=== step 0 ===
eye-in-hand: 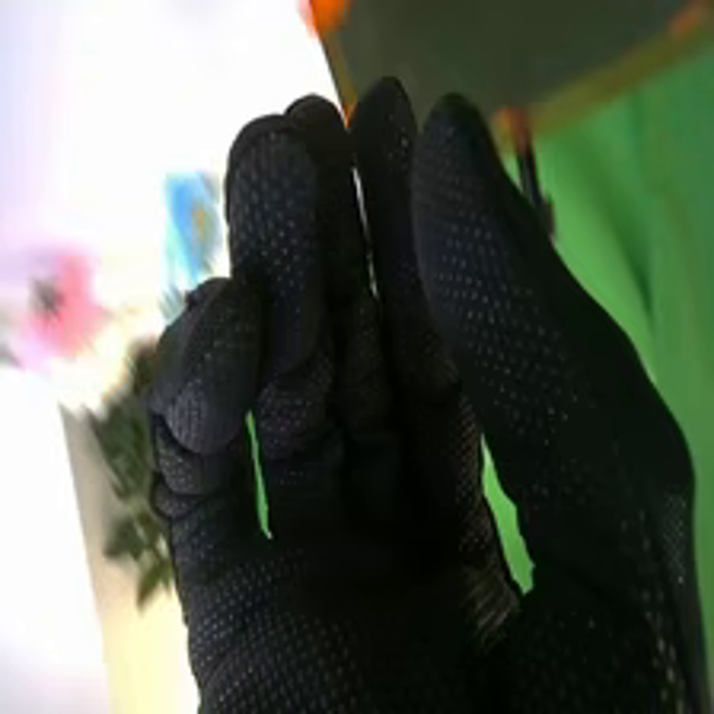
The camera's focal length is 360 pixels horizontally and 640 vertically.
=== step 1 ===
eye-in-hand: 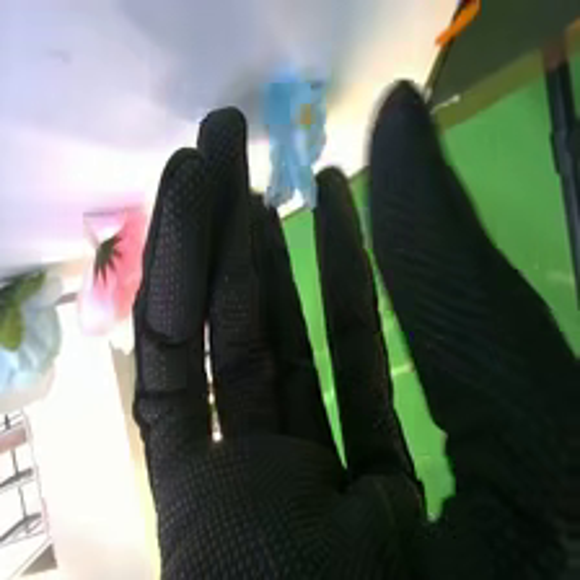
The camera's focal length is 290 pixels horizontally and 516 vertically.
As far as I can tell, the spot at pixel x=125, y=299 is 6.2 inches from the camera.
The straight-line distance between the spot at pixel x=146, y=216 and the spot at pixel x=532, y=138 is 17.9 inches.
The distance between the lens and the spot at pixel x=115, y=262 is 6.1 inches.
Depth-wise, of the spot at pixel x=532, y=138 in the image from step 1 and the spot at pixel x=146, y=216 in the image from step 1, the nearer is the spot at pixel x=146, y=216 in the image from step 1.
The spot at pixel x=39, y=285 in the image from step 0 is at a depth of 8.3 inches.
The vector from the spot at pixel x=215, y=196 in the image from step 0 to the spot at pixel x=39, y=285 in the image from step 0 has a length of 4.3 inches.
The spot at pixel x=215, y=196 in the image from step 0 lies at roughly 8.1 inches from the camera.
